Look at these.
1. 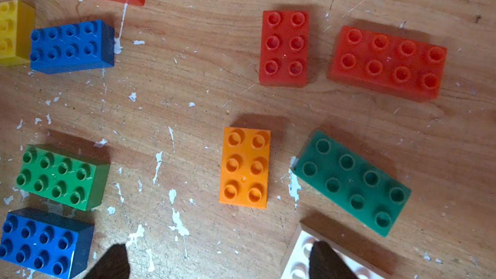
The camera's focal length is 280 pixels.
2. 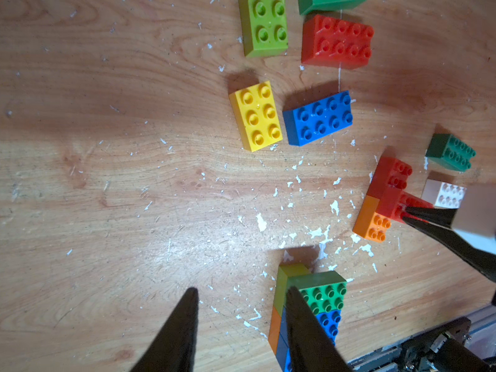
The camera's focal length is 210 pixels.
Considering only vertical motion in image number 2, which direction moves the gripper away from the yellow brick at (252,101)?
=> down
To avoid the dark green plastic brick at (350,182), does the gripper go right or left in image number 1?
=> left
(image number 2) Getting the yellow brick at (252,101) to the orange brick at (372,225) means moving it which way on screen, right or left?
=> right
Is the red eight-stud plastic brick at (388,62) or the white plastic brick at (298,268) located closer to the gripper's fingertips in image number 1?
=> the white plastic brick
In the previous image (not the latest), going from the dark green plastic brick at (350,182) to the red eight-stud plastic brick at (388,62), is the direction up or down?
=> up
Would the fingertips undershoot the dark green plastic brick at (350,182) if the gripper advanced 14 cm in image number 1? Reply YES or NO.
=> NO
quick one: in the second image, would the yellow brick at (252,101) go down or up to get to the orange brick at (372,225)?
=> down
